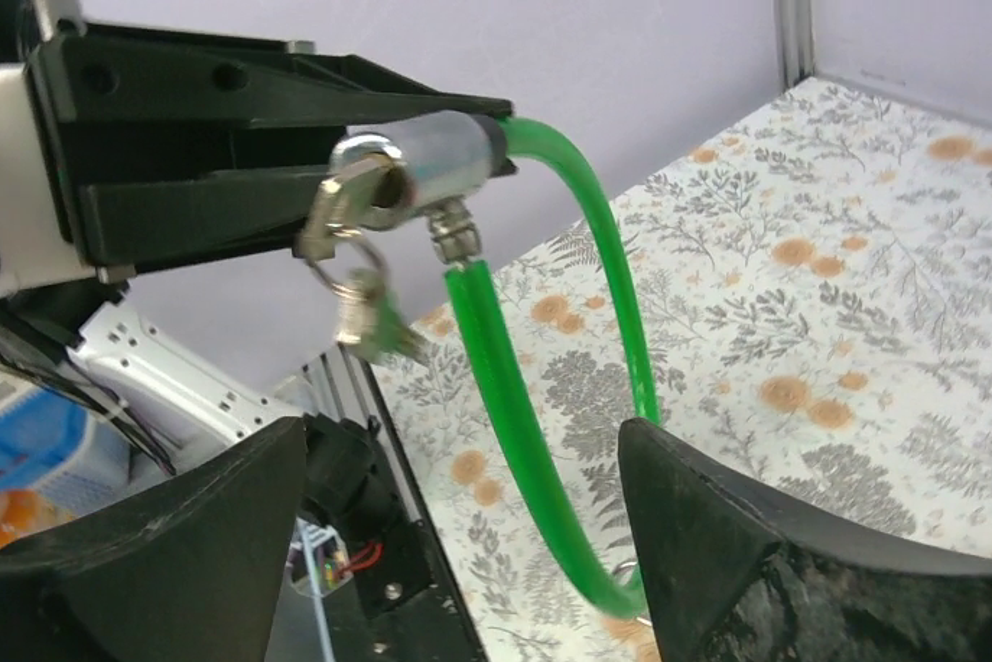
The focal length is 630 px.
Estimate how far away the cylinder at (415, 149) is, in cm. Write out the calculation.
True size ≈ 1.9 cm
Edges: (403, 120), (439, 202)
Size in pixels = √((439 − 403)² + (202 − 120)²) = 90 px
Depth = focal length × true size ÷ size in pixels = 630 × 1.9 ÷ 90 = 13.3 cm
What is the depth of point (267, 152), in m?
0.202
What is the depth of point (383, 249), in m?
0.817
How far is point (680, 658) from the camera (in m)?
0.106
